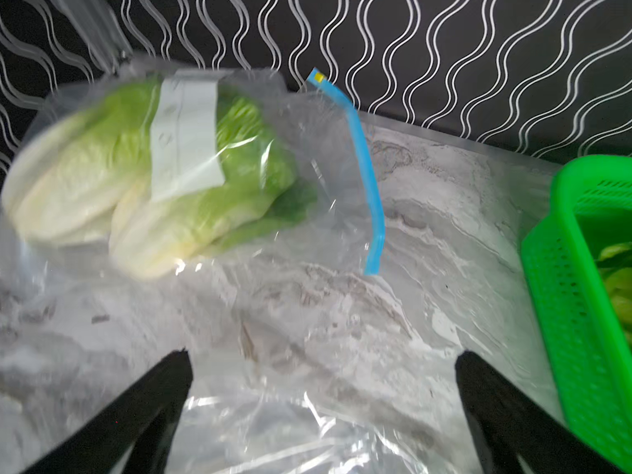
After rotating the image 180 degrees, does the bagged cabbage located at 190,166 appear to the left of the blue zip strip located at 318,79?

No.

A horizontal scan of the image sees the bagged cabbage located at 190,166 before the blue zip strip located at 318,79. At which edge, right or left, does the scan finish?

Right.

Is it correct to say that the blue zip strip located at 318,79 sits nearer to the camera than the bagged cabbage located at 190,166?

No.

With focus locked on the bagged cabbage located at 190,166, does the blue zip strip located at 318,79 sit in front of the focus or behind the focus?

Behind the focus.

